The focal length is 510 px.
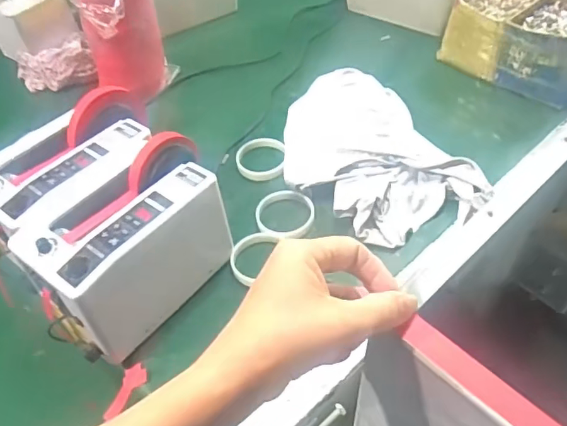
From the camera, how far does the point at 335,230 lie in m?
0.710

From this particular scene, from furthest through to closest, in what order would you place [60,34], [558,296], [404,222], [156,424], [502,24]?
[60,34] → [502,24] → [404,222] → [558,296] → [156,424]

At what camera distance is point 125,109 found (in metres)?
0.709

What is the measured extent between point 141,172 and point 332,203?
273mm

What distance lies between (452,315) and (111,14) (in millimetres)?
687

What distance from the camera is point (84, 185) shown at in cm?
61.2

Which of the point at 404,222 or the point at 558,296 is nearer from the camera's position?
the point at 558,296

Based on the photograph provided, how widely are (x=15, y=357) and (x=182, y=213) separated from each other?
150.4cm

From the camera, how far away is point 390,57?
3.315ft

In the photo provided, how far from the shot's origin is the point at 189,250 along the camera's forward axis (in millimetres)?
606

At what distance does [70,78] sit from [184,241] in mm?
585

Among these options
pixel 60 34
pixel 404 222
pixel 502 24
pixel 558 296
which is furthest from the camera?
pixel 60 34

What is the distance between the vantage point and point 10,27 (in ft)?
3.396

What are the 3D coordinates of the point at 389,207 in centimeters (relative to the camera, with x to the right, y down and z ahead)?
(14.8, -0.7, 70.5)

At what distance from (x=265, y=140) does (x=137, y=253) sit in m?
0.346

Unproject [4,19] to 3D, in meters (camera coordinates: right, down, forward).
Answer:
(-0.573, -0.397, 1.038)

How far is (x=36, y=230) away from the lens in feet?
1.857

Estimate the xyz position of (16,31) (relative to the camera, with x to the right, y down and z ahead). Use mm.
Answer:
(-539, -366, 1023)

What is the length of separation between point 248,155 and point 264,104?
158 mm

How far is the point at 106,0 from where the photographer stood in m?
0.818

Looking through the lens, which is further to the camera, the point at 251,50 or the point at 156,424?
the point at 251,50

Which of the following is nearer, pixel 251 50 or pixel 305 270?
pixel 305 270

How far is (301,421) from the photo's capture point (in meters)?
0.539
